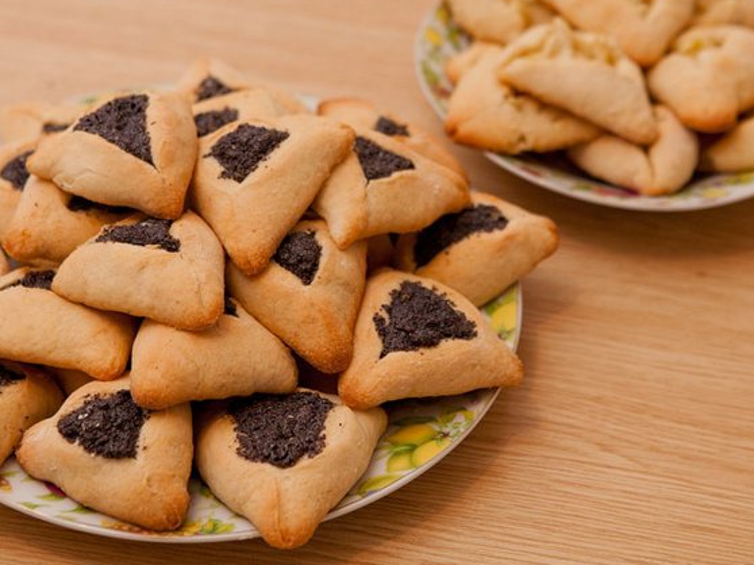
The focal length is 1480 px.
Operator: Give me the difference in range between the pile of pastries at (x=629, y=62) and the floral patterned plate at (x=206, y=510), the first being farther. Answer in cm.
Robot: 17.2 cm
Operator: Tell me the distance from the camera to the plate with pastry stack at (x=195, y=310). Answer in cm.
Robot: 55.0 cm
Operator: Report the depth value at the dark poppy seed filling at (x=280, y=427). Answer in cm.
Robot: 55.7 cm
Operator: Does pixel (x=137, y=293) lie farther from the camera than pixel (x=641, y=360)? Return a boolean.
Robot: false
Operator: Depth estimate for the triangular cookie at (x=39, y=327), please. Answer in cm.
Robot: 56.1 cm
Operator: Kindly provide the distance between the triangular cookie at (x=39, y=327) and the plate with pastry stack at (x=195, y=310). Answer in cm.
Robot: 6.1 cm
